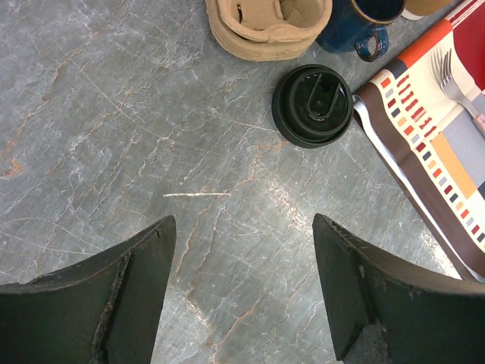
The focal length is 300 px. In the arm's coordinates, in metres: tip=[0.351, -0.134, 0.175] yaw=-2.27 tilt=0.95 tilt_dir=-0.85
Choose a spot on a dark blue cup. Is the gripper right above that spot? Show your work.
Dark blue cup: at (358, 20)
Spot straight below the gripper: (211, 209)
Error right in the picture: about 0.128 m
Error up in the picture: about 0.177 m
Picture right, in the arm's axes = (cos(yaw), sin(yaw)) = (cos(-2.27), sin(-2.27)) = (-0.644, -0.765)
Picture up, in the arm's axes = (-sin(yaw), cos(yaw)) = (0.765, -0.644)
Move = error right * picture right + error up * picture up = 0.128 * (-0.644, -0.765) + 0.177 * (0.765, -0.644) = (0.053, -0.212) m
New position = tip + move = (0.351, -0.134) + (0.053, -0.212) = (0.404, -0.346) m
Length of the move = sqrt(0.053^2 + (-0.212)^2) = 0.219 m
Lined up (within 0.02 m)? 0.219 >= 0.02, so no
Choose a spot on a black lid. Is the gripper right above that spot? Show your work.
Black lid: at (312, 106)
Spot straight below the gripper: (211, 209)
Error right in the picture: about 0.105 m
Error up in the picture: about 0.109 m
Picture right, in the arm's axes = (cos(yaw), sin(yaw)) = (cos(-2.27), sin(-2.27)) = (-0.644, -0.765)
Picture up, in the arm's axes = (-sin(yaw), cos(yaw)) = (0.765, -0.644)
Move = error right * picture right + error up * picture up = 0.105 * (-0.644, -0.765) + 0.109 * (0.765, -0.644) = (0.016, -0.151) m
New position = tip + move = (0.351, -0.134) + (0.016, -0.151) = (0.367, -0.285) m
Length of the move = sqrt(0.016^2 + (-0.151)^2) = 0.152 m
Lined up (within 0.02 m)? 0.152 >= 0.02, so no
